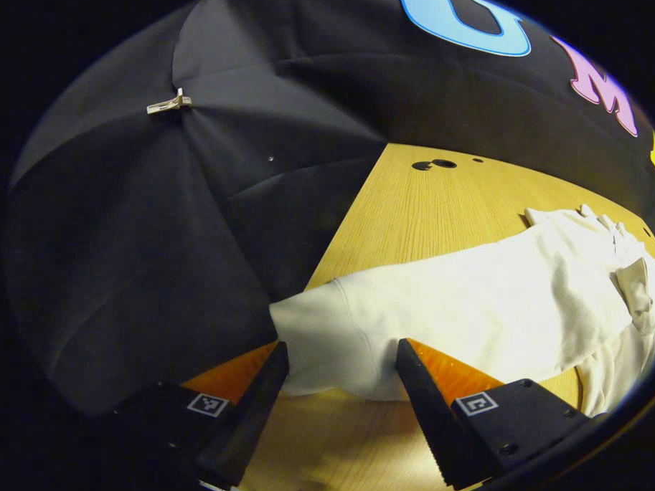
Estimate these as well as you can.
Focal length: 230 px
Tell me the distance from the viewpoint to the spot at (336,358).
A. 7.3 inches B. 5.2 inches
B.
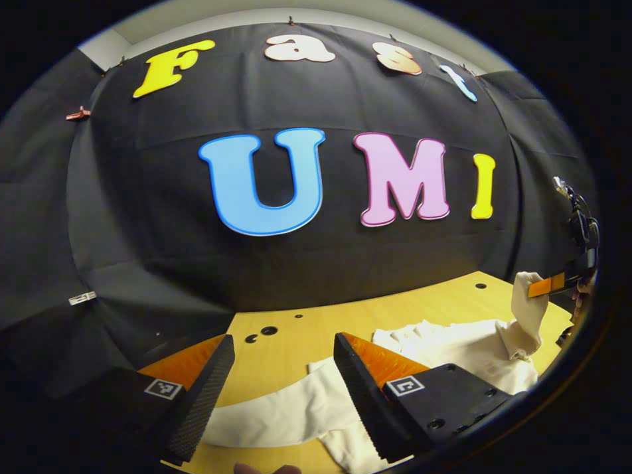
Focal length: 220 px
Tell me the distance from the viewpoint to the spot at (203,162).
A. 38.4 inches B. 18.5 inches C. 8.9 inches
B.
